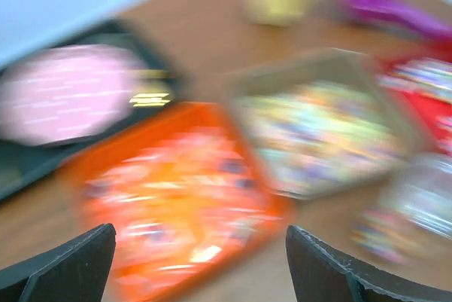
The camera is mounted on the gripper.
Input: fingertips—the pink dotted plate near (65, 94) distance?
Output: About 39.9 cm.
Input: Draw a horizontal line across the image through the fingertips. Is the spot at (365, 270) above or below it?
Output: Below.
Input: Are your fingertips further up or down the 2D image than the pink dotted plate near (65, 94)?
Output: Down.
